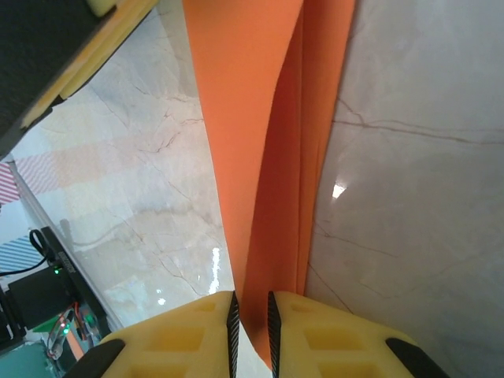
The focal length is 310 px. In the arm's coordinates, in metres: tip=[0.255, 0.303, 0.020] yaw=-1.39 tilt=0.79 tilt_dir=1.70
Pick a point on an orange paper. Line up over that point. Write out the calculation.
Orange paper: at (268, 55)
Where the gripper would land: (253, 306)
Offset right in the image ≈ -0.001 m
Offset up in the image ≈ 0.069 m
Image right, in the arm's axes = (cos(yaw), sin(yaw)) = (cos(-1.39), sin(-1.39)) = (0.180, -0.984)
Image up, in the arm's axes = (-sin(yaw), cos(yaw)) = (0.984, 0.180)
Move = offset right × image right + offset up × image up = -0.001 × (0.180, -0.984) + 0.069 × (0.984, 0.180) = (0.068, 0.013) m
Goal = tip + move = (0.255, 0.303) + (0.068, 0.013) = (0.323, 0.316) m
Distance to move = √(0.068² + 0.013²) = 0.069 m
Already lined up (within 0.02 m)? 0.069 ≥ 0.02, so no
